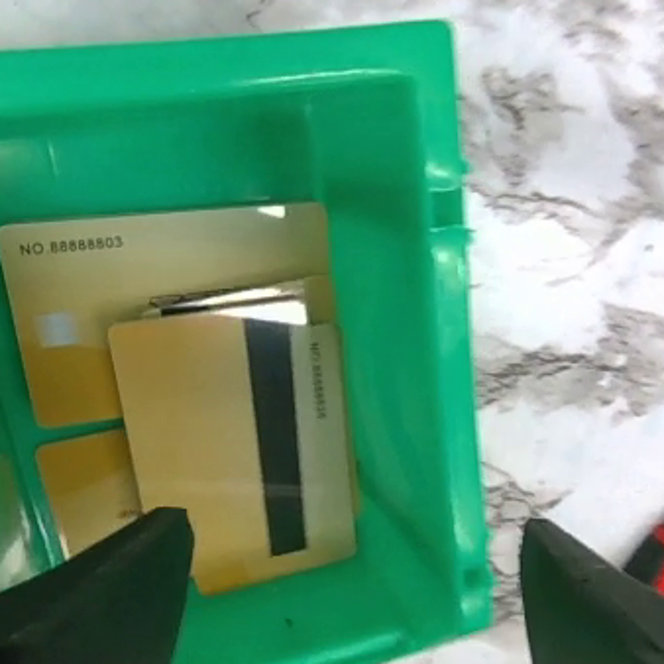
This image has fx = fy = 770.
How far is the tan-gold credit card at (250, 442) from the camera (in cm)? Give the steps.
True size ≈ 6.3 cm
Edges: (135, 464), (345, 424)
Size in the image = √((345 − 135)² + (464 − 424)²) = 214 px
Depth = focal length × true size / size in the image = 770 × 6.3 / 214 = 22.7 cm
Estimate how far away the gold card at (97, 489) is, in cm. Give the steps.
True size ≈ 2.4 cm
Edges: (49, 502), (133, 481)
Size in the image = √((133 − 49)² + (502 − 481)²) = 87 px
Depth = focal length × true size / size in the image = 770 × 2.4 / 87 = 21.2 cm
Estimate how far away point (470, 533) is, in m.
0.186
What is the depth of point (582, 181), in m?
0.251
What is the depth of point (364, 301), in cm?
20.2
